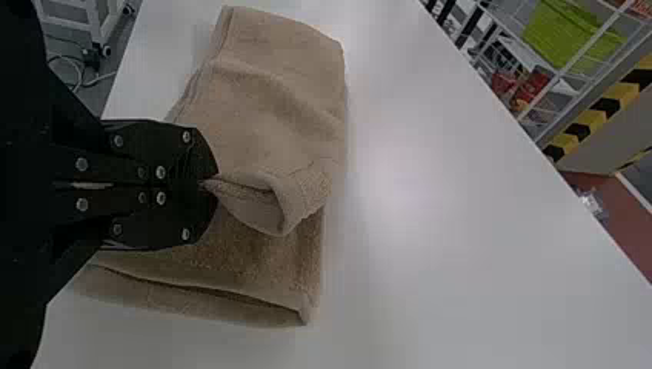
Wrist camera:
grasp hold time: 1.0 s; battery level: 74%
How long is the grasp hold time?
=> 1.0 s
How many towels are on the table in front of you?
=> One towel
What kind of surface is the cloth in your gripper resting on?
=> A smooth white tabletop
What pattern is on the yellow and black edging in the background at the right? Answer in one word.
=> Stripes
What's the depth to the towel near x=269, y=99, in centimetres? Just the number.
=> 33
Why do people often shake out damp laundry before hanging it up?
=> Shaking it out loosens wrinkles and helps it dry more evenly.
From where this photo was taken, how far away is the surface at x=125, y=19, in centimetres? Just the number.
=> 150
